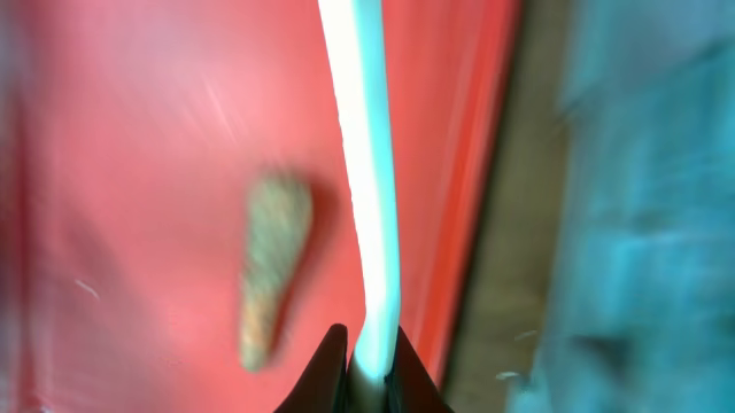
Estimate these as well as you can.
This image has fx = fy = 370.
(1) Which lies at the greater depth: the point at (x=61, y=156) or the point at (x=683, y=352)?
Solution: The point at (x=61, y=156).
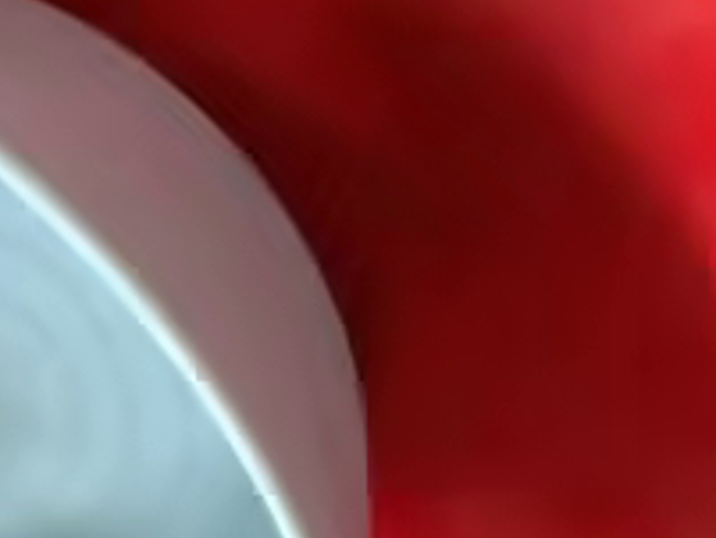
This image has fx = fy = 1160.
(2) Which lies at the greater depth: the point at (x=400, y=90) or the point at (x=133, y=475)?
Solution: The point at (x=133, y=475).
